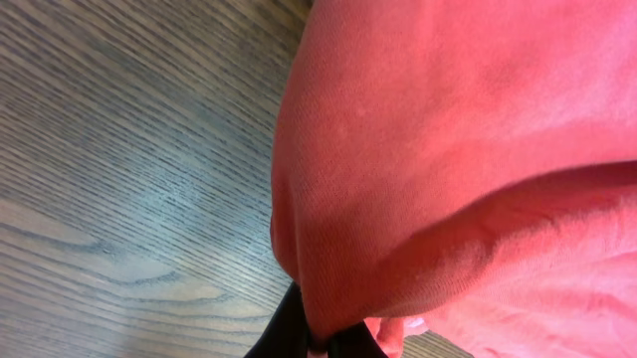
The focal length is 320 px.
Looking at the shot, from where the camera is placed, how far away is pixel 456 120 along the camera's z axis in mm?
135

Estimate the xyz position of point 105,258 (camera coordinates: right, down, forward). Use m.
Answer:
(-0.110, 0.040, 0.165)

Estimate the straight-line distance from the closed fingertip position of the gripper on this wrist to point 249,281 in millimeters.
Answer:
94

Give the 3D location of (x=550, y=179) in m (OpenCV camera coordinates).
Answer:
(0.111, 0.000, 0.153)

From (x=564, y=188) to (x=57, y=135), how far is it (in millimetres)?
233

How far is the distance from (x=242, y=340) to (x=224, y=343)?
11mm

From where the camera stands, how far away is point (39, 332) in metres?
0.182

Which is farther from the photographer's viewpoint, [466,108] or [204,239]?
[204,239]

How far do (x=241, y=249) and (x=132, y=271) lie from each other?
5.9 centimetres

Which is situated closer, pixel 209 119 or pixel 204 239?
pixel 209 119

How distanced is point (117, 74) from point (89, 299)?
0.415 ft

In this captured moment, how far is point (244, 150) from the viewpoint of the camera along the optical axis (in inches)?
5.74

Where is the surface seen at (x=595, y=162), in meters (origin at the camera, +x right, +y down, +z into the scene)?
(0.134, -0.008, 0.155)

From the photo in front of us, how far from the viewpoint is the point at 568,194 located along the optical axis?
6.18 inches

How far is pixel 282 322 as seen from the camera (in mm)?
66

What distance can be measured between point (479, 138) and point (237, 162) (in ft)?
0.355

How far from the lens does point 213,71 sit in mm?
131

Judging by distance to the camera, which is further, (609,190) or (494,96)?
(609,190)

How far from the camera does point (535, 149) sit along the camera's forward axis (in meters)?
0.149

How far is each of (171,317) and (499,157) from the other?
0.193 meters

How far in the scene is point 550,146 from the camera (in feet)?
0.490

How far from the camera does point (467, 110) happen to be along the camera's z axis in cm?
13.6

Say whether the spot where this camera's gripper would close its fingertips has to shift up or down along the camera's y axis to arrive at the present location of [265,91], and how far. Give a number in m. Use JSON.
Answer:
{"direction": "up", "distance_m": 0.071}

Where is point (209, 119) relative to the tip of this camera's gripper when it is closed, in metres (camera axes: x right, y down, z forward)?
(-0.046, -0.060, 0.044)

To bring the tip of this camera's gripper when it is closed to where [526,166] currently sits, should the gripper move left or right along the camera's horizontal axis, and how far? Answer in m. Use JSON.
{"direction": "right", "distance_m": 0.097}
